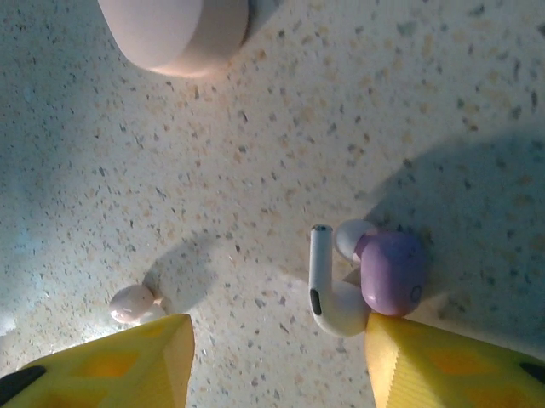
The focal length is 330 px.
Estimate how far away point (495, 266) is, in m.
0.080
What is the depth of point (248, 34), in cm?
10.3
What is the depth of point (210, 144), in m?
0.118
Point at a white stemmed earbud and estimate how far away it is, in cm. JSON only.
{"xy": [328, 293], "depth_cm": 9.0}
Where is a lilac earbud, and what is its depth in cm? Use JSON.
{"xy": [393, 272], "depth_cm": 8.1}
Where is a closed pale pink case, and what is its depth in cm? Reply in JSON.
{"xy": [174, 30], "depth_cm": 8.7}
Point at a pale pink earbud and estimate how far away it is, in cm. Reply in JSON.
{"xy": [132, 303], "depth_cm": 14.1}
